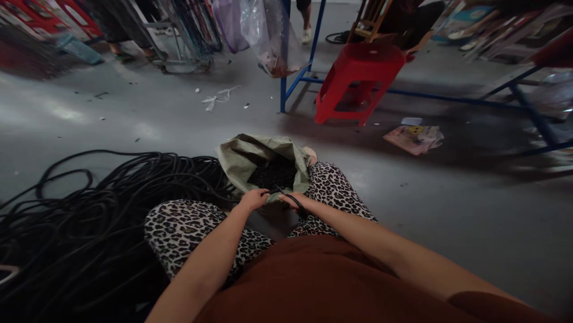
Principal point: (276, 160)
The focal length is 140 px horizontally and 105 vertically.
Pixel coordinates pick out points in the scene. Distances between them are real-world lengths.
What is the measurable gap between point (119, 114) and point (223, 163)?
1.362 meters

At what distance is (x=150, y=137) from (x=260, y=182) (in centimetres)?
105.4

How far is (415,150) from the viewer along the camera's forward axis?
0.952 metres

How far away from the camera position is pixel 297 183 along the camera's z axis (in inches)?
25.07

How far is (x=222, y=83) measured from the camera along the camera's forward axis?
143.8cm

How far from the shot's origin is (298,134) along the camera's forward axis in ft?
3.511

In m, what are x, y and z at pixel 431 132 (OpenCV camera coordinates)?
(0.947, -0.229, 0.866)

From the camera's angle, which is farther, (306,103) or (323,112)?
(306,103)

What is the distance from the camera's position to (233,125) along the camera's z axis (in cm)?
115.7

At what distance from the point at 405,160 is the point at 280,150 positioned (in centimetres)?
88.9

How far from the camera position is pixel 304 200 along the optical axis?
39.4 cm

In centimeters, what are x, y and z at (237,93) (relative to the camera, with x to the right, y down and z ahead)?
(-36.2, -82.5, 132.0)

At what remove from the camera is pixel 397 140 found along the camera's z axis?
98.1cm

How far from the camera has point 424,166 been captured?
0.929 m

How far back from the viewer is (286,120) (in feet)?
3.728

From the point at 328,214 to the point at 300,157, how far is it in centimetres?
33.5

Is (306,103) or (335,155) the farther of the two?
(306,103)

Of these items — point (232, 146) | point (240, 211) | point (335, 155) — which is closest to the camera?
point (240, 211)

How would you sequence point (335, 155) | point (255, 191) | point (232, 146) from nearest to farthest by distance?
point (255, 191) < point (232, 146) < point (335, 155)

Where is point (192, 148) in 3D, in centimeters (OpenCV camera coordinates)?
(-64.3, -12.0, 107.5)

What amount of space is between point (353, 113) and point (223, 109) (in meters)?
1.030

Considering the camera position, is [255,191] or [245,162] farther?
[245,162]

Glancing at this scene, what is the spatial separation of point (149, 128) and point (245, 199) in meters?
1.294
